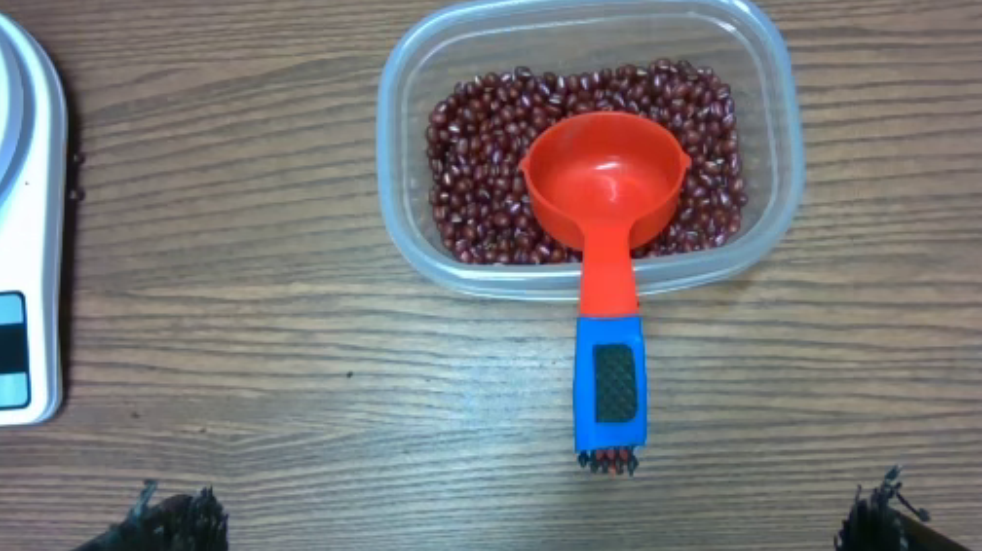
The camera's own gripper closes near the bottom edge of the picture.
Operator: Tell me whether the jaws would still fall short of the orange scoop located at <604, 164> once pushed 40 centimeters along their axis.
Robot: nope
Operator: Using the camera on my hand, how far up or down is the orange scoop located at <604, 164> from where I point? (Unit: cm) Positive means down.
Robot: -0.8
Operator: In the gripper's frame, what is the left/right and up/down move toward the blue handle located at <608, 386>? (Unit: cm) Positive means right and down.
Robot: (2.2, 3.7)
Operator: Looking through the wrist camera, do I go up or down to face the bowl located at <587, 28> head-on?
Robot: up
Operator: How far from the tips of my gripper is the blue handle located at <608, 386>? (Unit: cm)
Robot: 10.7
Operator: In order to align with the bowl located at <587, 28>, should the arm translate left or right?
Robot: right
